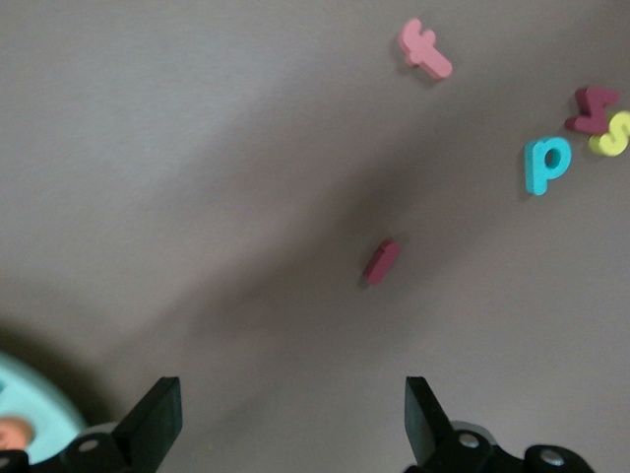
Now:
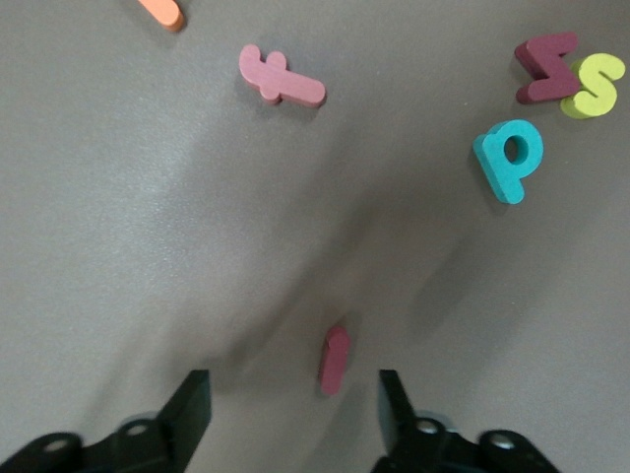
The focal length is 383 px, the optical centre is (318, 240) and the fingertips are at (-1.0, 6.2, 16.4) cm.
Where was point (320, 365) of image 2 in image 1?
[369, 263]
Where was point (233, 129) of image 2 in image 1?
[376, 75]
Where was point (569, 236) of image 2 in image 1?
[561, 230]
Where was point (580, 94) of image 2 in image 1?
[605, 136]
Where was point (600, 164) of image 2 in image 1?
[598, 189]
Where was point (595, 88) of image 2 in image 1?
[615, 135]
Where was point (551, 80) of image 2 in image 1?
[592, 119]
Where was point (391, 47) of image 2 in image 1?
[500, 57]
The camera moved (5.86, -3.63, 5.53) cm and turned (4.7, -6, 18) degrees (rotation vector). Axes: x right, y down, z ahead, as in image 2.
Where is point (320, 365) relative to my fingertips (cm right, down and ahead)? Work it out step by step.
In image 1: (369, 263)
Lens distortion: small
With the camera's turn undone = (369, 263) rotated by (-4.7, 6, -18) degrees = (420, 271)
Shift in x = 420 - 320 = 100 px
Pixels from centre = 420 - 318 = 102 px
Depth = (focal length * move right - pixels from centre * move ahead) / shift = (383 * 5.86 - 102 * 5.53) / 100 = (2244.38 - 564.06) / 100 = 1680.32 / 100 = 16.8 cm
Right of the camera = (x - centre x) * depth / focal length = (320 - 318) * 16.8 / 383 = 0.1 cm
Down from the camera = (y - centre y) * depth / focal length = (365 - 240) * 16.8 / 383 = 5.5 cm
From the fingertips = (right, down, depth) - fingertips = (0.1, 5.5, 16.8) - (-1.0, 6.2, 16.4) = (1.1, -0.7, 0.4) cm
Would the fingertips close on that exact spot? yes
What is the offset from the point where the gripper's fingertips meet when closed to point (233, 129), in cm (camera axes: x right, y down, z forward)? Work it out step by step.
In image 1: (376, 75)
Lens distortion: small
With the camera's turn undone = (376, 75) rotated by (-4.7, 6, -18) degrees = (366, 93)
Shift in x = 366 - 233 = 133 px
Pixels from centre = 366 - 318 = 48 px
Depth = (focal length * move right - pixels from centre * move ahead) / shift = (383 * 5.86 - 48 * 5.53) / 133 = (2244.38 - 265.44) / 133 = 1978.94 / 133 = 14.9 cm
Right of the camera = (x - centre x) * depth / focal length = (233 - 318) * 14.9 / 383 = -3.3 cm
Down from the camera = (y - centre y) * depth / focal length = (129 - 240) * 14.9 / 383 = -4.3 cm
From the fingertips = (right, down, depth) - fingertips = (-3.3, -4.3, 14.9) - (-1.0, 6.2, 16.4) = (-2.3, -10.5, -1.5) cm
Would the fingertips close on that exact spot? no
